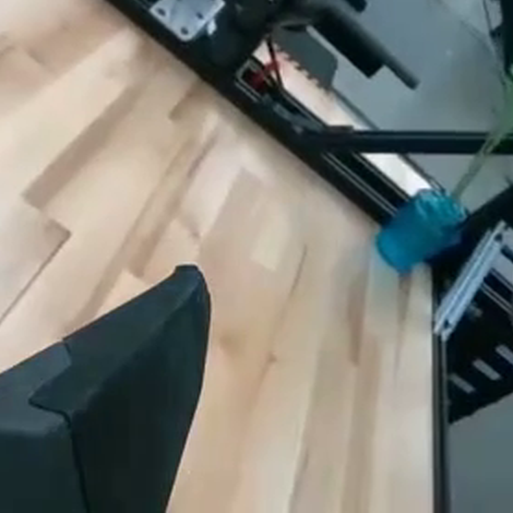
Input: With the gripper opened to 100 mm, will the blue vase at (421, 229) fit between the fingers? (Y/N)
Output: Y
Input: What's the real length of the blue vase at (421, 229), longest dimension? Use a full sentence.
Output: The object referred to as the blue vase at (421, 229) is roughly 10.3 cm long.
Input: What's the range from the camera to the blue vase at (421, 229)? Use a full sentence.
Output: The blue vase at (421, 229) has a depth from the camera of 67.2 cm.
